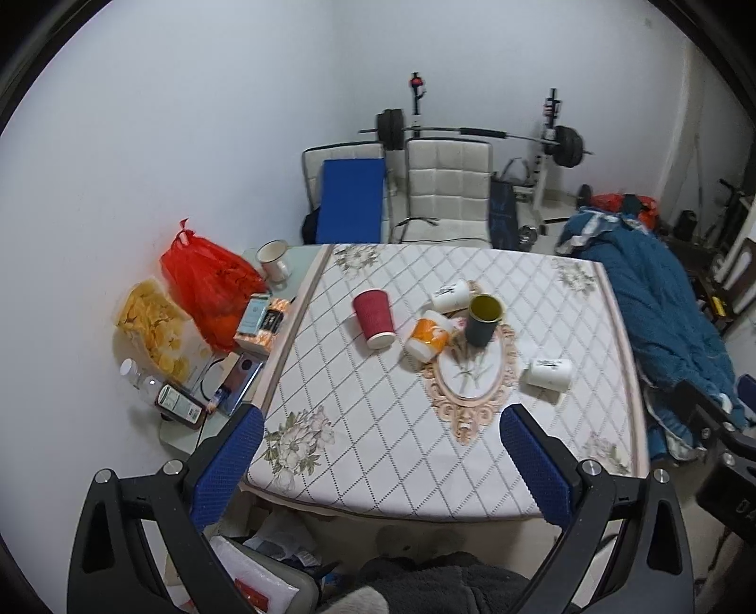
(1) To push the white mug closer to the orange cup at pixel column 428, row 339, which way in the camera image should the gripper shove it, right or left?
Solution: right
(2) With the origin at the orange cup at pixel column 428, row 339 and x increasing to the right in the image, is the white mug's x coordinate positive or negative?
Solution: negative
